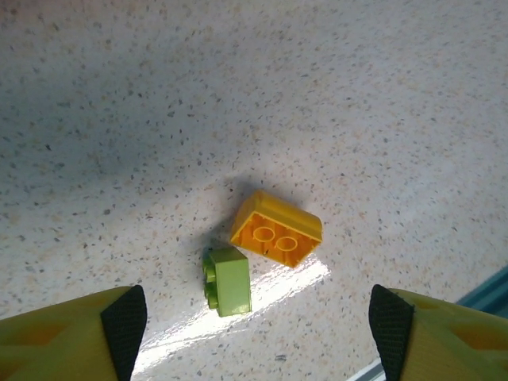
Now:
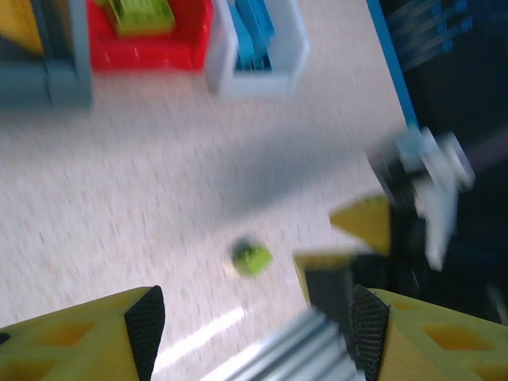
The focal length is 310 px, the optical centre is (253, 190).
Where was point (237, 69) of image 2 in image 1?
out of view
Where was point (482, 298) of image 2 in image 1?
moved
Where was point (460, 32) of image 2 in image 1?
out of view
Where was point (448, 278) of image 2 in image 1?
moved
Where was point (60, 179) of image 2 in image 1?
out of view
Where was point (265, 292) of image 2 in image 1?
[317, 332]
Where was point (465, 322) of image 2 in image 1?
on the gripper
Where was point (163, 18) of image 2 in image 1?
out of view
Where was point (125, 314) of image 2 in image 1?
on the gripper
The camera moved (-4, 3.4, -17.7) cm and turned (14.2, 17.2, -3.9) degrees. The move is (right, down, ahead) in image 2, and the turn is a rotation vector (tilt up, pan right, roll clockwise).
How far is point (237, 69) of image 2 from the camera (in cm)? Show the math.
In image 1: out of view, so can't triangulate
Depth by eye ≈ 39.5 cm
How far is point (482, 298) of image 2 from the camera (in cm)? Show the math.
In image 1: it moved, so can't triangulate
Depth by eye ≈ 17.9 cm
